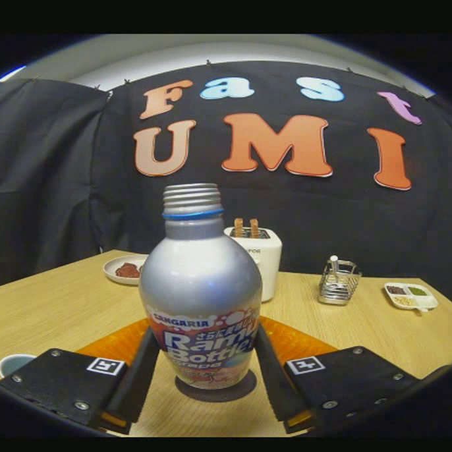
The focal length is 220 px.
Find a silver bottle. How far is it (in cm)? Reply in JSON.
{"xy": [202, 279], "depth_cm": 9.2}
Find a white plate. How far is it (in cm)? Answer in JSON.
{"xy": [126, 279], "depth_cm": 50.3}
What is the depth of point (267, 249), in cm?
40.4
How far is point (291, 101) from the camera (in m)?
0.559
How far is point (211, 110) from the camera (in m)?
0.682
